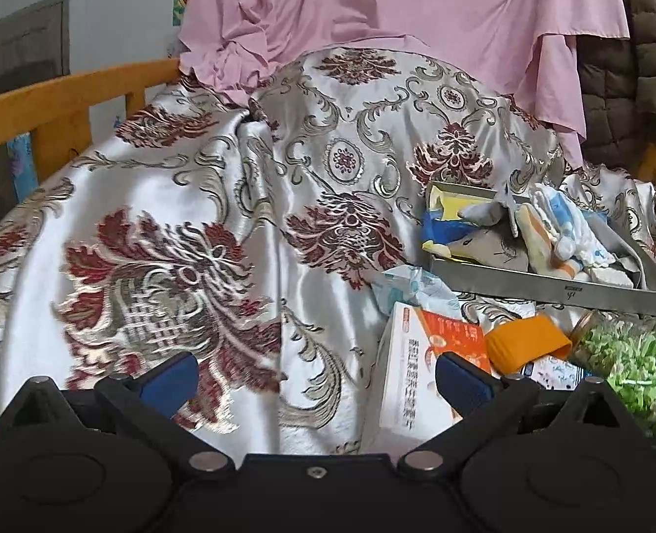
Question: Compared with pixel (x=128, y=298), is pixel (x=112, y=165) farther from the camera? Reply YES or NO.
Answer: YES

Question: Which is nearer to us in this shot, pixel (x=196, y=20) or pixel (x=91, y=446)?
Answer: pixel (x=91, y=446)

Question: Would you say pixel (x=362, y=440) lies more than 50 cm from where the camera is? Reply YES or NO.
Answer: NO

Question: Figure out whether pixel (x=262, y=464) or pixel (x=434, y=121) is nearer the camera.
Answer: pixel (x=262, y=464)

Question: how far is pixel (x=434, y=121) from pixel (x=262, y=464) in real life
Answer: 66.2 cm

